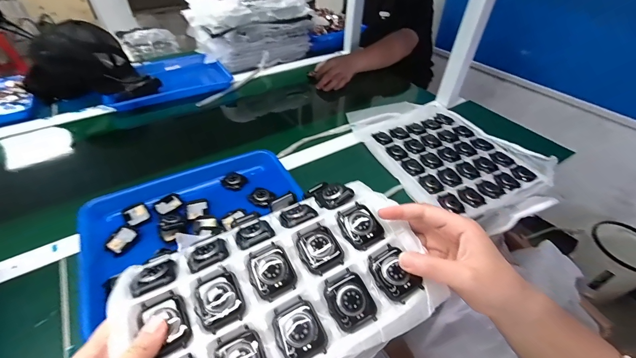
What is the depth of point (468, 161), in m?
0.590
